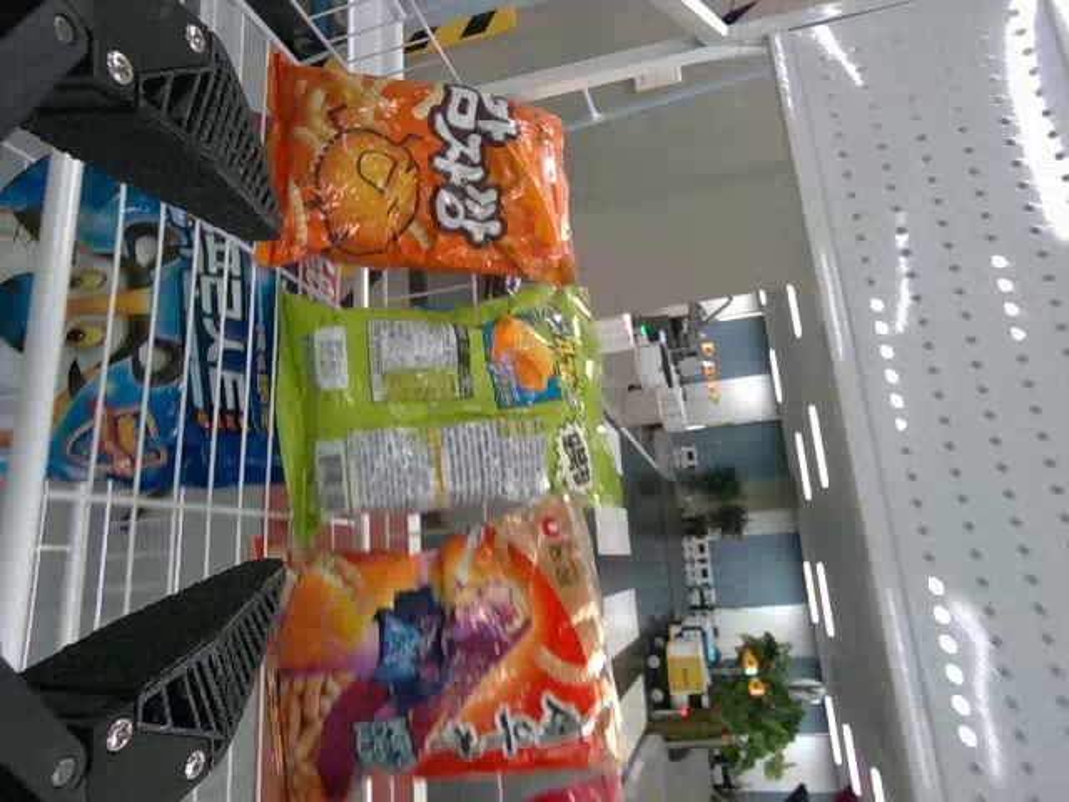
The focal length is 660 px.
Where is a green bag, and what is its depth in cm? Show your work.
Position in the image: (413, 410)
Endpoints: (277, 421), (600, 380)
Size in the image = sqrt((600 - 277)^2 + (421 - 380)^2) = 326 px
True size ≈ 22.1 cm
Distance from the camera = focal length * true size / size in the image = 660 * 22.1 / 326 = 44.7 cm
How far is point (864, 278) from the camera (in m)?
0.426
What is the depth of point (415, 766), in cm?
35.7
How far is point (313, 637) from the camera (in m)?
0.367
